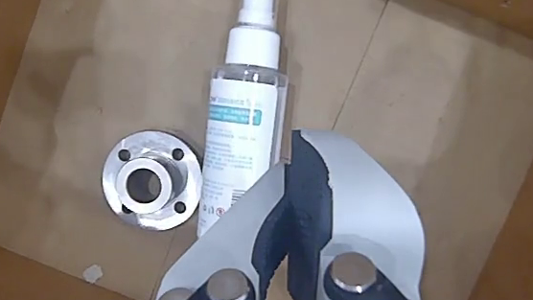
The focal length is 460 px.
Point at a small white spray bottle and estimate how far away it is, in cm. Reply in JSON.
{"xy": [247, 87], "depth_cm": 21.7}
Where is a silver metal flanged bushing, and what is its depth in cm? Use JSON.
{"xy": [149, 178], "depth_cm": 25.1}
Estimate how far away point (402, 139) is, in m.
0.26
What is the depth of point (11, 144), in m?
0.26
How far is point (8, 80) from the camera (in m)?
0.26
